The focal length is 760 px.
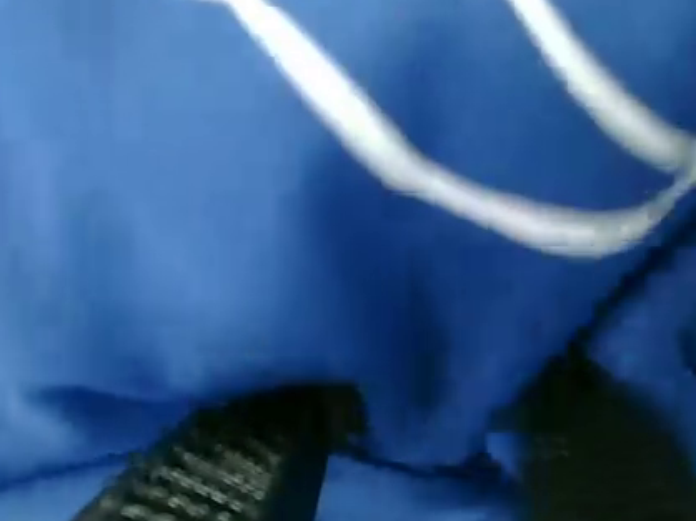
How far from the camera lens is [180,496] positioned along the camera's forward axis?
0.09m

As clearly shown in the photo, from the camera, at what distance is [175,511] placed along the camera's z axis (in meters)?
0.09

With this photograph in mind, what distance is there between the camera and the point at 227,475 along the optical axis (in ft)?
0.32

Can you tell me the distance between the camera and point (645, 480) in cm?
9.2

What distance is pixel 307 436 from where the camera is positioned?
0.361 ft

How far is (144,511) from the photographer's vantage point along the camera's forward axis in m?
0.09

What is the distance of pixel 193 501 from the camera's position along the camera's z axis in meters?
0.09

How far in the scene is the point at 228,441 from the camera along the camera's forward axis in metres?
0.10

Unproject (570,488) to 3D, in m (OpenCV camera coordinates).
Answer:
(0.026, 0.027, 0.090)

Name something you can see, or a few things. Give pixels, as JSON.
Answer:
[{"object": "blue shirt", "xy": [377, 153]}]
